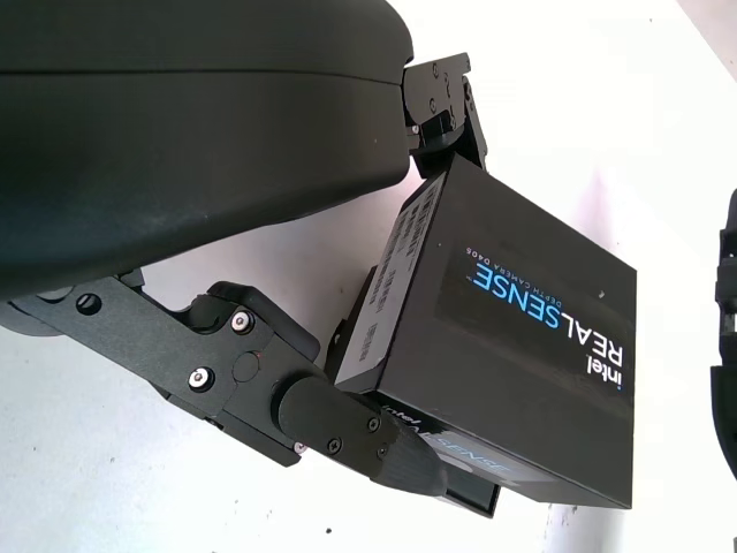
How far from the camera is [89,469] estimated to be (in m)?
0.14
